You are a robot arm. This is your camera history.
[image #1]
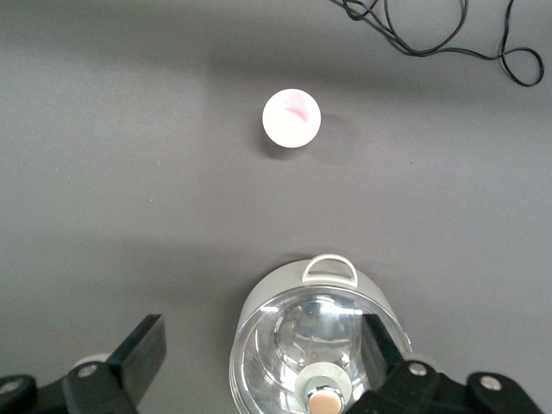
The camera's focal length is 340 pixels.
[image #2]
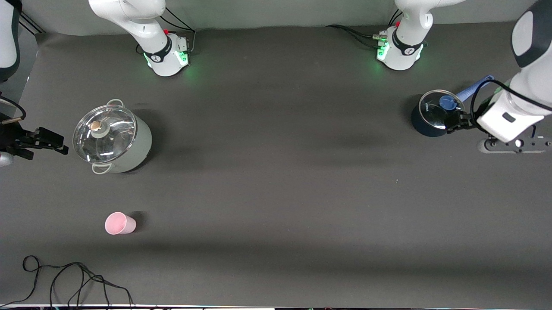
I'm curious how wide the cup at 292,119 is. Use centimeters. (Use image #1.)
8.0 cm
